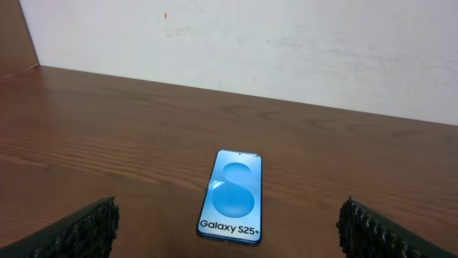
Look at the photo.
[request] Gripper frame: the phone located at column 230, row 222's up/down offset from the tool axis? Report lengths in cm.
[reply] 14.5 down
[request] How far is the phone in front of your fingers, counting only the direction they point? Report lengths in cm.
[reply] 12.5
